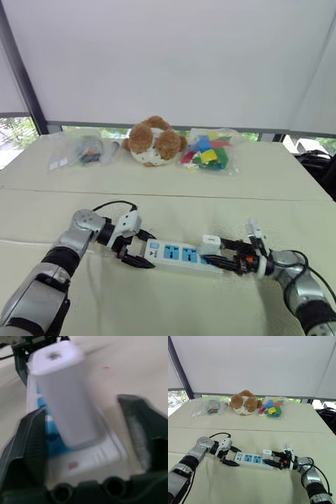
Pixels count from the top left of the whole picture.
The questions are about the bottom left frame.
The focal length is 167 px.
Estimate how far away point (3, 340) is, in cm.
29.4
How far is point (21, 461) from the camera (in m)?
0.063
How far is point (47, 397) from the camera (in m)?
0.081
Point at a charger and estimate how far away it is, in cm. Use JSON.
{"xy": [66, 398], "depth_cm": 8.0}
